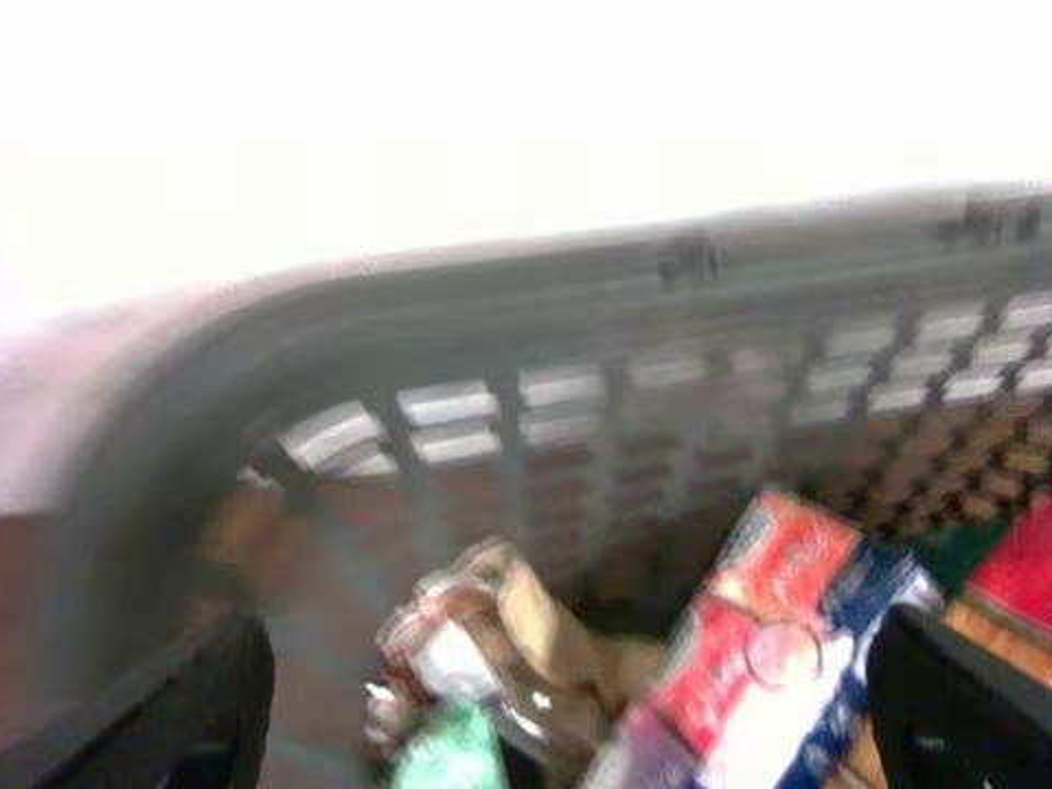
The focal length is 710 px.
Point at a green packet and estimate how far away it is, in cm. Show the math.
Pixel: (448, 757)
Edge pixels: (406, 745), (498, 745)
Apparent size = 498 − 406 = 92 px
Physical size ≈ 3.9 cm
Distance = focal length × physical size / apparent size = 710 × 3.9 / 92 = 30.1 cm
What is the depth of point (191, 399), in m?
0.18
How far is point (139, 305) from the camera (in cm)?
30.7
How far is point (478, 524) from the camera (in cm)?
29.1
